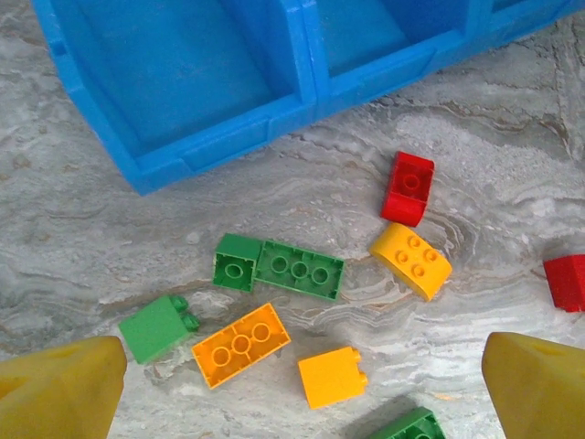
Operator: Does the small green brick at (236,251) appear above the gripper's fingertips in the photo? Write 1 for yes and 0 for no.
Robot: 1.
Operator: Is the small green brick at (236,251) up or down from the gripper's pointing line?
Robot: Down.
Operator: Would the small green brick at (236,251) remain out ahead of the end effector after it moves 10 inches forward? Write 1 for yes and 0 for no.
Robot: 0
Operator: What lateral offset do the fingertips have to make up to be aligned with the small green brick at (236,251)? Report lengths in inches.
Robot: Left by 1.9 inches.
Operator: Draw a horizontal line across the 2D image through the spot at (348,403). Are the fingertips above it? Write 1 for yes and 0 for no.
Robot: 1.
